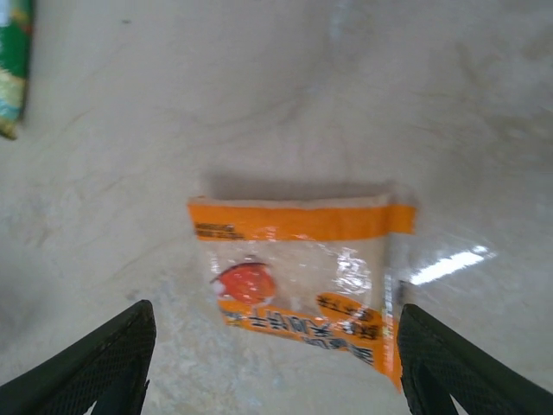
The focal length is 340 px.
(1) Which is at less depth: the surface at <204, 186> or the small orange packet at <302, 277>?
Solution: the small orange packet at <302, 277>
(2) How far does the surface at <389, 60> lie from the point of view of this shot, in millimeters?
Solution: 116 millimeters
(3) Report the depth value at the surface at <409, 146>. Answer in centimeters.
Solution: 12.2 centimeters
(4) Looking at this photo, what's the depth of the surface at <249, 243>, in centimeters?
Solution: 14.8 centimeters
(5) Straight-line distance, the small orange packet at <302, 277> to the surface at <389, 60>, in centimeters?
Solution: 8.8 centimeters
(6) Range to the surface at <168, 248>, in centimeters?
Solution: 20.1 centimeters
